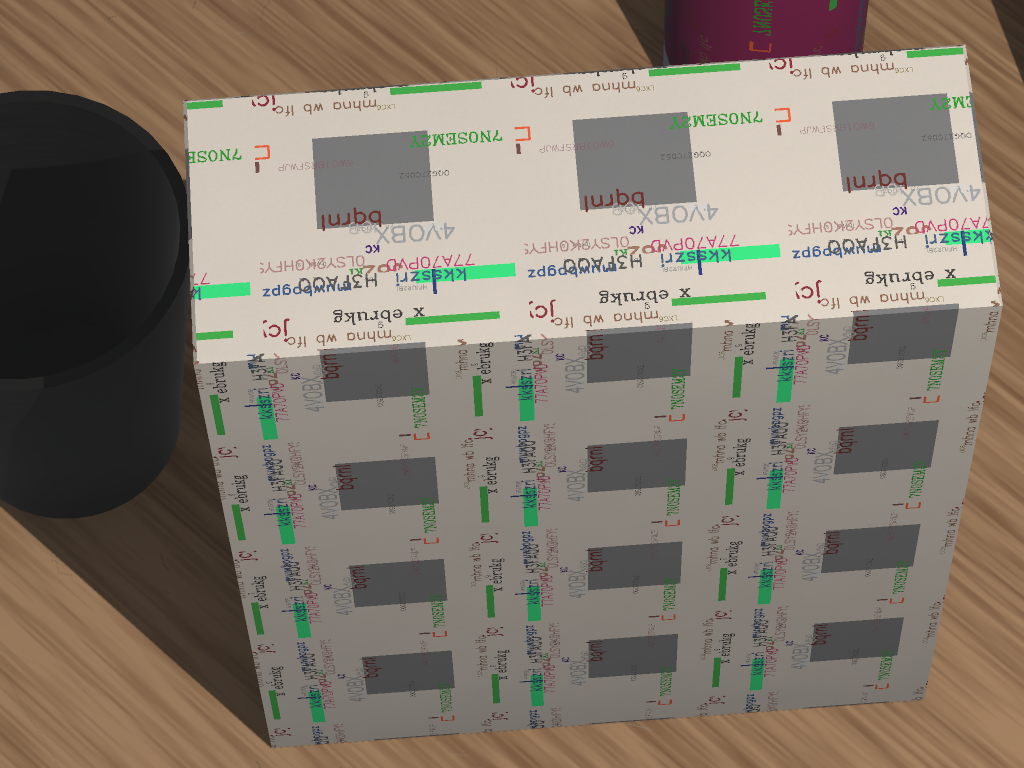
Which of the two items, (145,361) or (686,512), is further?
(145,361)

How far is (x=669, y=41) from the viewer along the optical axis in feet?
3.374

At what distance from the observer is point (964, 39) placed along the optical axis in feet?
3.466

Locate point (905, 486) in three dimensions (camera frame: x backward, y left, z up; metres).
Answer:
(-0.858, -0.085, -0.022)

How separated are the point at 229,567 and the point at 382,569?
12.2 cm

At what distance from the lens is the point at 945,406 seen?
82.4cm

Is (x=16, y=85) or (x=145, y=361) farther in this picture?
(x=16, y=85)

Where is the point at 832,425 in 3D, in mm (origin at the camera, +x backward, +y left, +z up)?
(-828, -67, -9)

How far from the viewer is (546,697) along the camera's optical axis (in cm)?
95.3

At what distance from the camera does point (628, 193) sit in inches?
31.34

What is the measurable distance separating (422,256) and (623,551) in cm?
11.6

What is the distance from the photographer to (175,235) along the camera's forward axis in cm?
94.0

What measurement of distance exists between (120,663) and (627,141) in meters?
0.247

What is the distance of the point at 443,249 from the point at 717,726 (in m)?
0.221

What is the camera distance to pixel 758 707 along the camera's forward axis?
96.9 centimetres

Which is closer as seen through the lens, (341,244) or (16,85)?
(341,244)

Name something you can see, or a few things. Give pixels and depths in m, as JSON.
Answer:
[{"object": "box", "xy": [592, 387], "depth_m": 0.804}]

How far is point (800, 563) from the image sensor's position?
892mm
